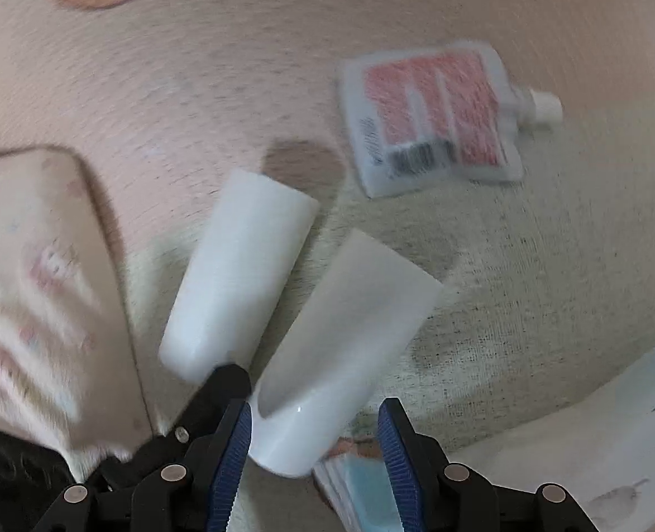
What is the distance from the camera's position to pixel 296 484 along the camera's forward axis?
0.475 ft

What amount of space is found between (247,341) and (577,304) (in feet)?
0.449

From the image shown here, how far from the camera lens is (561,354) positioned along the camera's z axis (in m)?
0.108

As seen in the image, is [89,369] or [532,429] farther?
[89,369]

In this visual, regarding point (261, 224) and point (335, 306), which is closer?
point (335, 306)

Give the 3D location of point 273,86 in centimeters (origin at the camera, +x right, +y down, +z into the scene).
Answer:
(-2.4, -8.8, 15.0)

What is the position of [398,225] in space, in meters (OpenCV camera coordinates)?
(0.029, -0.017, 0.140)

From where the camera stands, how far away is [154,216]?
0.185 metres

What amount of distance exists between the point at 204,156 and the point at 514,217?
151 millimetres

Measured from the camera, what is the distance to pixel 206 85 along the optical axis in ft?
0.486

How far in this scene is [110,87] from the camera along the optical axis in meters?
0.144

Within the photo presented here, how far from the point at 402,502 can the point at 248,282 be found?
9.6cm

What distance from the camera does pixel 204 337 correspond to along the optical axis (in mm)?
132

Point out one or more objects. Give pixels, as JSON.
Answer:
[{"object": "folded printed cloth", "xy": [3, 274]}]

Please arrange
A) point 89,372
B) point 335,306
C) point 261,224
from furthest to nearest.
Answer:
point 89,372, point 261,224, point 335,306

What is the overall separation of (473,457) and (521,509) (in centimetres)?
6.4

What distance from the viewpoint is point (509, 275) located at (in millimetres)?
121

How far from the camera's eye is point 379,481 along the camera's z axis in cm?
11.1
